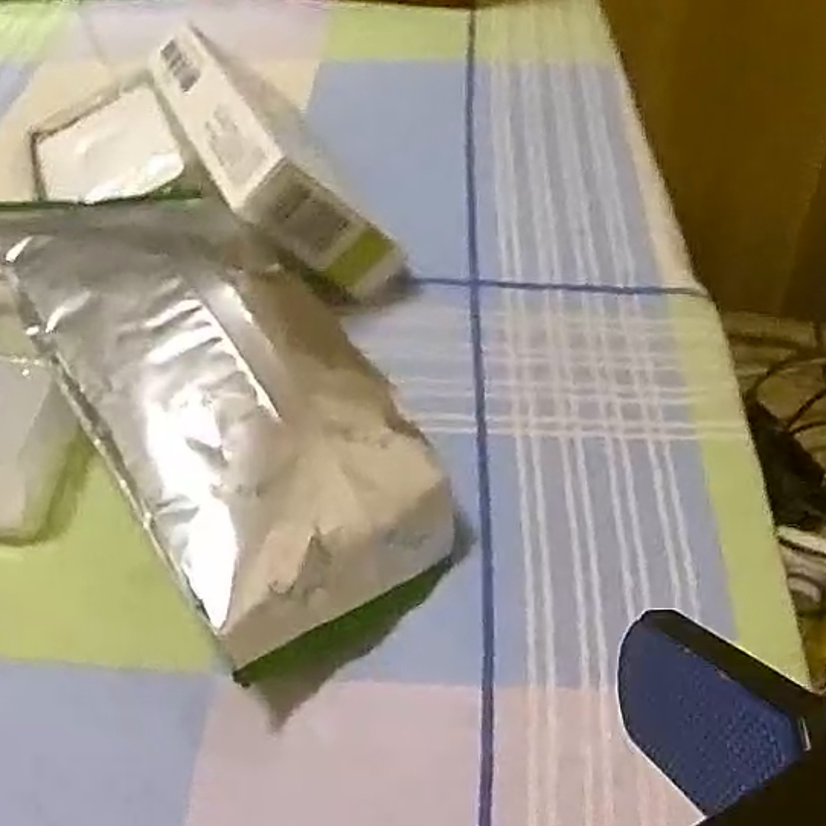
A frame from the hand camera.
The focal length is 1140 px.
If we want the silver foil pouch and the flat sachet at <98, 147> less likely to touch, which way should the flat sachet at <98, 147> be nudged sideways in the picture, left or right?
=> left
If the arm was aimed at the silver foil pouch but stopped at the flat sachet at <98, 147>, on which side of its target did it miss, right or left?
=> left
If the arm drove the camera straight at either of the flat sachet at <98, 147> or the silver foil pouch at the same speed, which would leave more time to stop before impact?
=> the flat sachet
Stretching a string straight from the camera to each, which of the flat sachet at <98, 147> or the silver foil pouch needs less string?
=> the silver foil pouch
